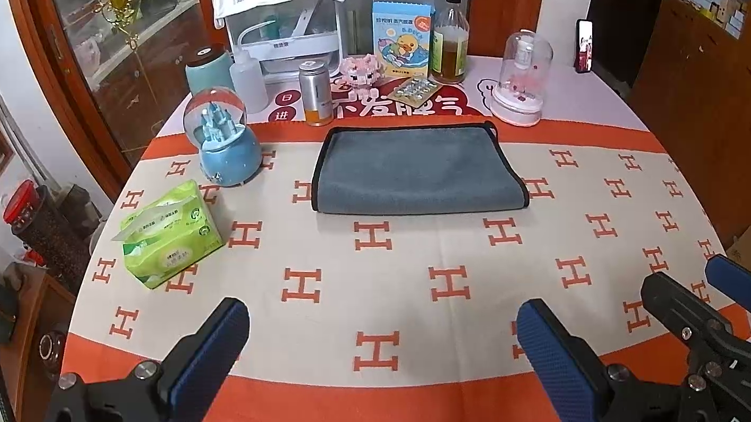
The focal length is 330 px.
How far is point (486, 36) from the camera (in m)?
0.750
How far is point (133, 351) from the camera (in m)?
0.302
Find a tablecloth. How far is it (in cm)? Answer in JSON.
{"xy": [435, 286], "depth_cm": 36.9}
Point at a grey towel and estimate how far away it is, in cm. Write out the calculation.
Location: (419, 172)
Opposite edges: (313, 173), (510, 166)
Apparent size = √((510 − 313)² + (173 − 166)²) = 197 px
Physical size ≈ 29.6 cm
Depth = focal length × physical size ÷ apparent size = 330 × 29.6 ÷ 197 = 49.6 cm
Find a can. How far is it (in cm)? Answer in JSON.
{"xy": [315, 92], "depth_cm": 51.9}
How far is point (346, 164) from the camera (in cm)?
48.1
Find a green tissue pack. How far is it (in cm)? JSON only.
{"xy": [170, 233], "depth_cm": 34.9}
